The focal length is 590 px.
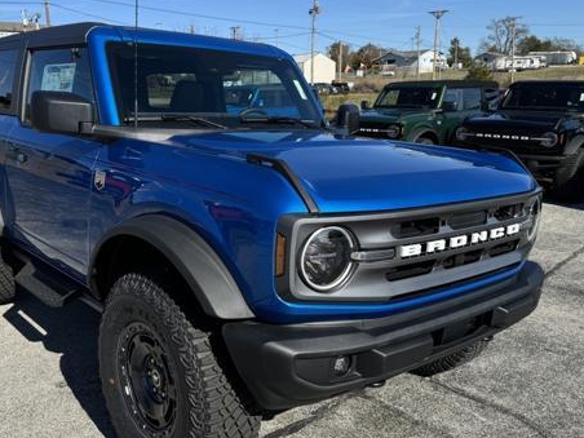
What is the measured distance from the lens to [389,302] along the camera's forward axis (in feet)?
7.37

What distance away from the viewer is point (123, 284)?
2.51m

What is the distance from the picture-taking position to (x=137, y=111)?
2975 mm

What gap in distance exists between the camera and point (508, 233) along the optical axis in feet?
9.07

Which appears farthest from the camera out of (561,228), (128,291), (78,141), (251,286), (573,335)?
(561,228)

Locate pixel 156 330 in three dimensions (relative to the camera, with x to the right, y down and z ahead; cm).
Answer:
(-55, 45, 235)

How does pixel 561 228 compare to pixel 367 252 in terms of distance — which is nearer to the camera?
pixel 367 252

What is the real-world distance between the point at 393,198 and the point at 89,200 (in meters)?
1.54

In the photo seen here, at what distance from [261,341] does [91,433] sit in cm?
134

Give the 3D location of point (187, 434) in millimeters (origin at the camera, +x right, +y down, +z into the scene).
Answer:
(-407, 845, 2261)

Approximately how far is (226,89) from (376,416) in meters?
2.02

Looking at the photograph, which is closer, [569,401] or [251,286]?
[251,286]

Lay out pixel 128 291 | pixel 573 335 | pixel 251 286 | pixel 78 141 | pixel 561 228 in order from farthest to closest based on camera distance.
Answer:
pixel 561 228
pixel 573 335
pixel 78 141
pixel 128 291
pixel 251 286

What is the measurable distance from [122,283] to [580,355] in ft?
10.2

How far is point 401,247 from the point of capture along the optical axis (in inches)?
87.2

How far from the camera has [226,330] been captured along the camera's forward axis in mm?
2126

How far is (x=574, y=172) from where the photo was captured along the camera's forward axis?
30.3 feet

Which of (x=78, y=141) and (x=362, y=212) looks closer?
(x=362, y=212)

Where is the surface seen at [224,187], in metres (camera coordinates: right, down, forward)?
(-0.26, -0.12, 2.20)

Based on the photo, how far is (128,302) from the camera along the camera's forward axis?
2.47 m

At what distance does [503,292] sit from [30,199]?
2.73 metres

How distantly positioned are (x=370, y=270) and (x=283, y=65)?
2248 mm

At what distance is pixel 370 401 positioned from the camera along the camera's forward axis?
3.28 meters
